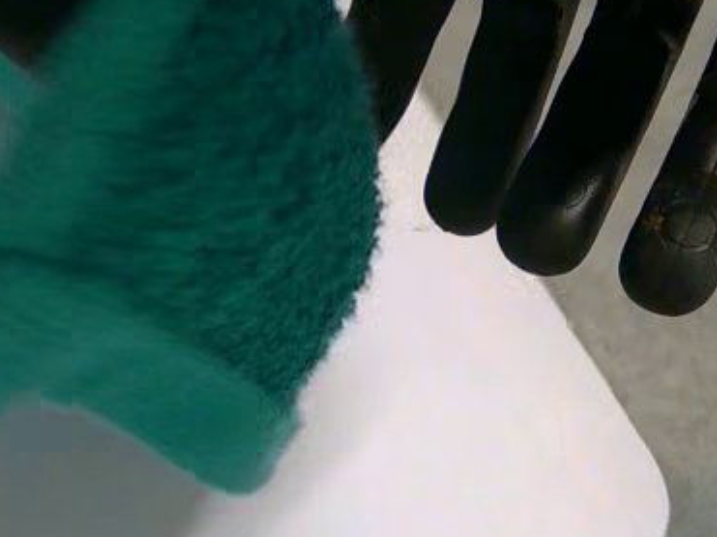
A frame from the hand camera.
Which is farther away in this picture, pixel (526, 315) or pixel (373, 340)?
pixel (526, 315)

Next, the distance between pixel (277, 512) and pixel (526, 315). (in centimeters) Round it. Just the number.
37

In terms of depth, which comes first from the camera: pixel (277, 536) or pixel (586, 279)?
pixel (277, 536)

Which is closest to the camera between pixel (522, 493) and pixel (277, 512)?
pixel (277, 512)

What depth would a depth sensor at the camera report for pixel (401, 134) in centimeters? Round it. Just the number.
67

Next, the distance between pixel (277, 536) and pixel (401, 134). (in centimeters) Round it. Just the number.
40

